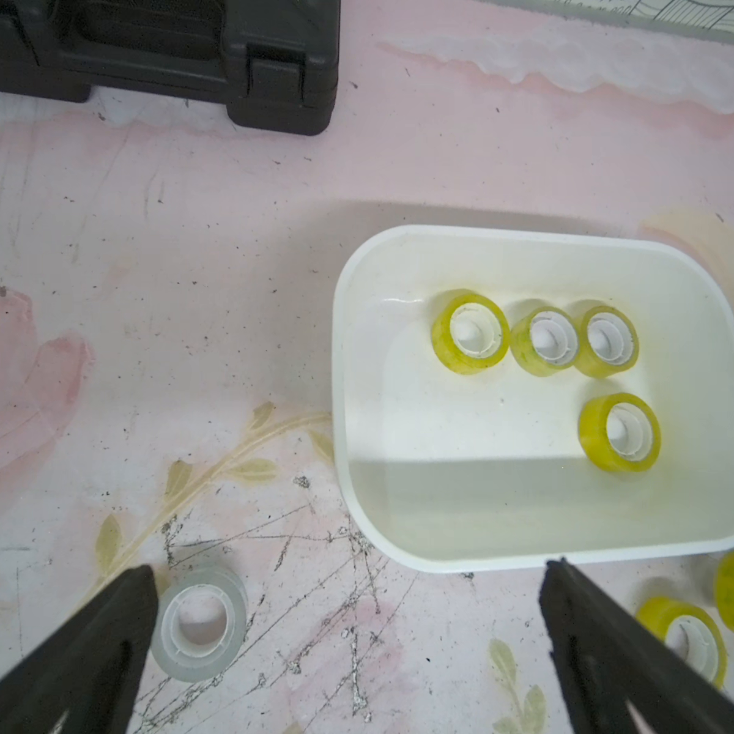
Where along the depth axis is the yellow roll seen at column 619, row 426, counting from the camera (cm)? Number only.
28.6

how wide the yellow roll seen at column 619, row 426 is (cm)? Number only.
5.6

